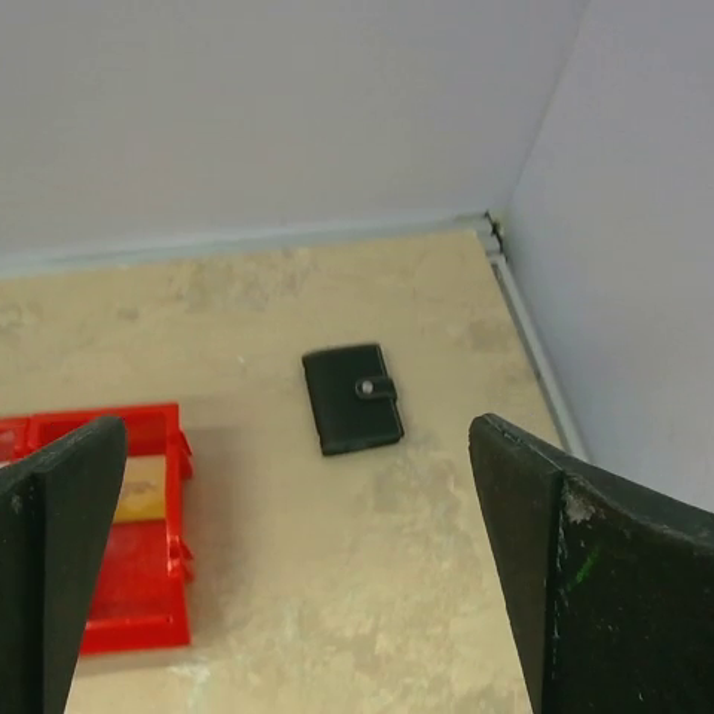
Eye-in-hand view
<question>For alignment with the card holder at column 356, row 396, what lateral step should the arm take in millimetres?</question>
<answer>right: 52</answer>
<question>Give me the range from the camera to the card holder at column 356, row 396. [millimetres] Digits only.</question>
<answer>545</answer>
